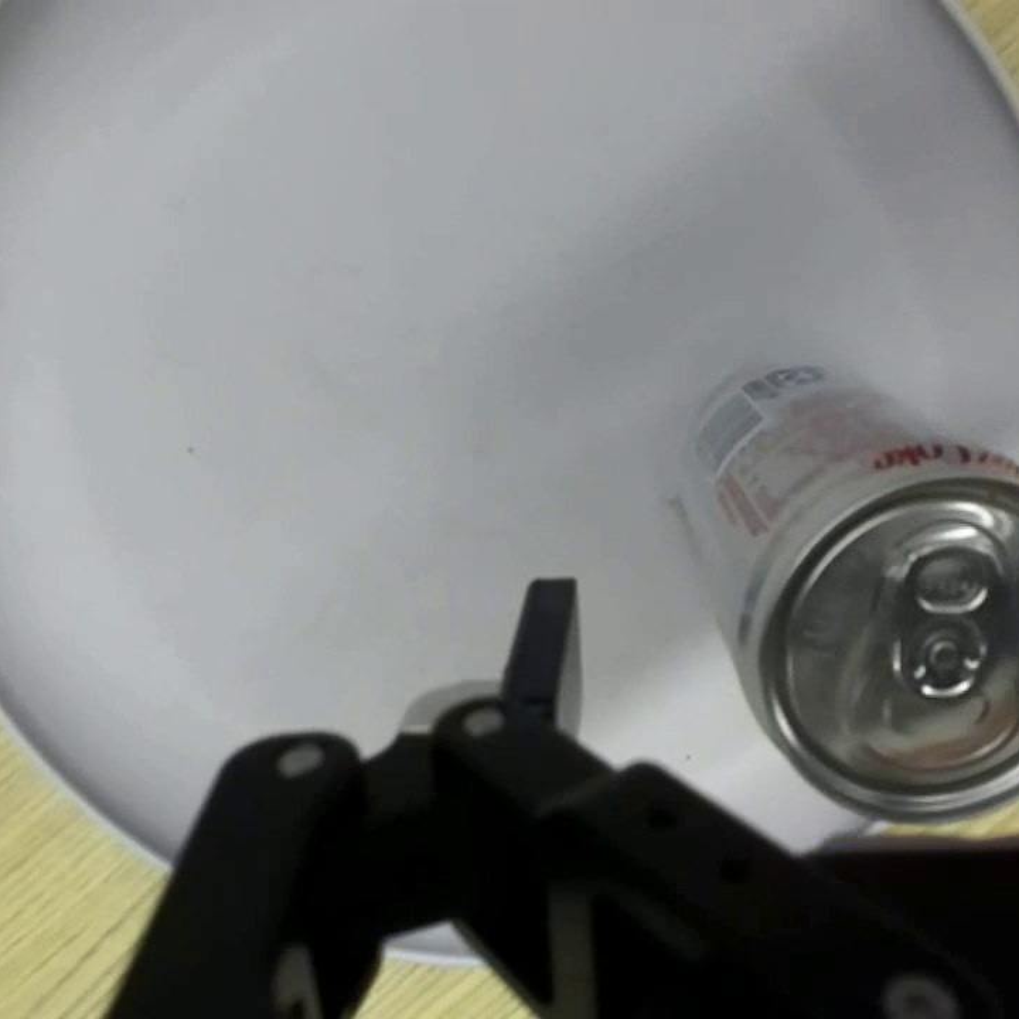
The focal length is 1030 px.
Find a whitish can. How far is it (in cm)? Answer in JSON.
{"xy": [914, 592], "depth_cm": 14.6}
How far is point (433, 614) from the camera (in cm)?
25.2
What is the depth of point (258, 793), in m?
0.101
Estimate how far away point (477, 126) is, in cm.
22.8
